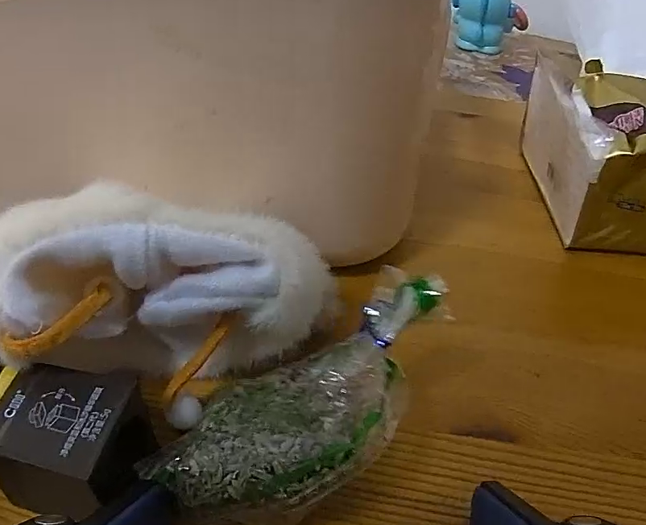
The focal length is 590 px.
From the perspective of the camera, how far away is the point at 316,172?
0.195 meters

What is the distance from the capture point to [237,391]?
0.427 ft

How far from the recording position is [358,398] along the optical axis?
12.6 centimetres

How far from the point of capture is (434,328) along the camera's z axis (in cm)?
21.2

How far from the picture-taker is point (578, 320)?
217mm

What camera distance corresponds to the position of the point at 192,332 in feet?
0.545

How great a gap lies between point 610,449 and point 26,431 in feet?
0.565

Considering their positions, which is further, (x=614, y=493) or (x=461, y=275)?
(x=461, y=275)

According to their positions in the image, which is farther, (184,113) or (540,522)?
(184,113)

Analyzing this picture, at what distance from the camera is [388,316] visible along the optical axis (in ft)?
0.513

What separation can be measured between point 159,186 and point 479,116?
23.1 centimetres

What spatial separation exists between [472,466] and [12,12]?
19.5 cm

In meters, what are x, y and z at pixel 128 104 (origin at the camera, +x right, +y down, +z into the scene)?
(-0.060, -0.051, 0.178)

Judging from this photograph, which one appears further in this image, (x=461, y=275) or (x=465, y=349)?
(x=461, y=275)

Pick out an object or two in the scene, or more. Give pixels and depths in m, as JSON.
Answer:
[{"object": "blue toy", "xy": [482, 14], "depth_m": 0.441}, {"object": "black box", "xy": [60, 437], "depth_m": 0.135}, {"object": "fluffy white pouch", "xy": [149, 276], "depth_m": 0.151}]

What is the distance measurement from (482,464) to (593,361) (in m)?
0.065

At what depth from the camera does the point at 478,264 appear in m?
0.242

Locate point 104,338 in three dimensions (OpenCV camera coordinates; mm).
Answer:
(-61, 20, 159)
